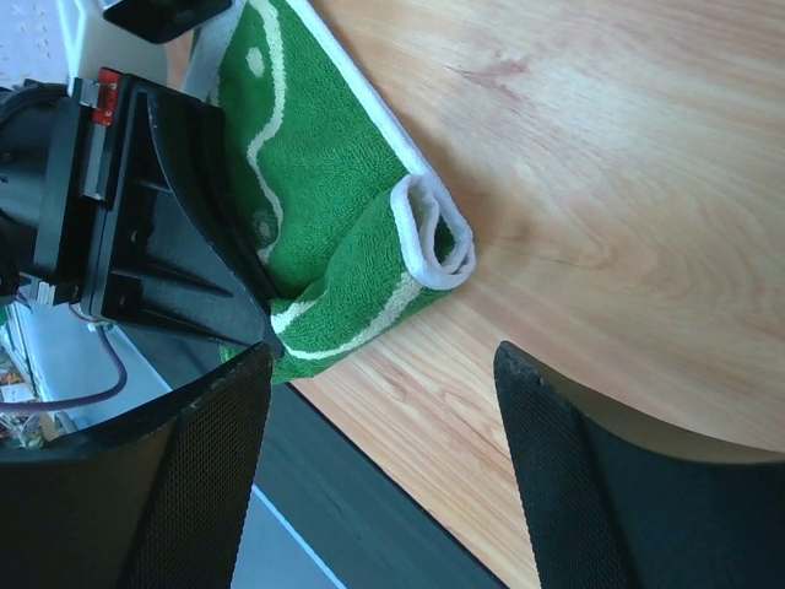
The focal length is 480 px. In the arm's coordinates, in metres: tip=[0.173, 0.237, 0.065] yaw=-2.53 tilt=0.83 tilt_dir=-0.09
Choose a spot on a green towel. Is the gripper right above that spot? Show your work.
Green towel: pixel (363, 238)
Going straight down, the gripper lands at: (474, 305)
Gap right in the image ~ -0.028 m
Gap up in the image ~ 0.030 m
Image right, in the arm's axes = (cos(yaw), sin(yaw)) = (cos(-2.53), sin(-2.53)) = (-0.819, -0.574)
Image up, in the arm's axes = (-sin(yaw), cos(yaw)) = (0.574, -0.819)
Move = gap right * image right + gap up * image up = -0.028 * (-0.819, -0.574) + 0.030 * (0.574, -0.819) = (0.040, -0.008) m
Goal = tip + move = (0.173, 0.237) + (0.040, -0.008) = (0.213, 0.229) m
Length of the move = sqrt(0.040**2 + (-0.008)**2) = 0.041 m
Lined up (within 0.02 m)? 0.041 >= 0.02, so no
